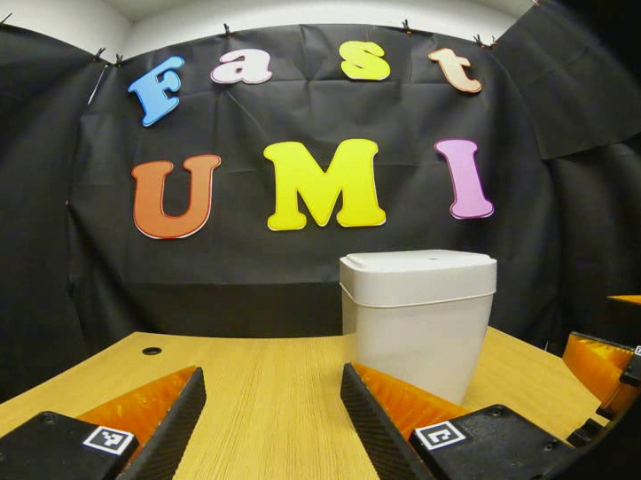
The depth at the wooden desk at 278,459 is 23.9 cm.
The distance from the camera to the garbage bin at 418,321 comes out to 27.9 cm.
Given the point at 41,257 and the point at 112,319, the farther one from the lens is the point at 112,319.
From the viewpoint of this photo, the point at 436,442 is 6.1 cm away.
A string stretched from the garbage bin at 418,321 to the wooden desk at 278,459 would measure 24.9 cm.
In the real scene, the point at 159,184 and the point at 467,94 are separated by 109.4 cm, point to point.
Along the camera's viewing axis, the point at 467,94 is 79.8 cm out.
